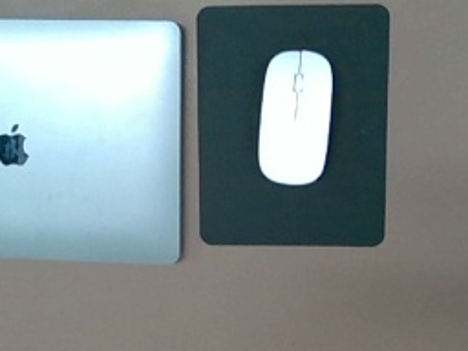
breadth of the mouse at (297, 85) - 57mm
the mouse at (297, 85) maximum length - 115mm
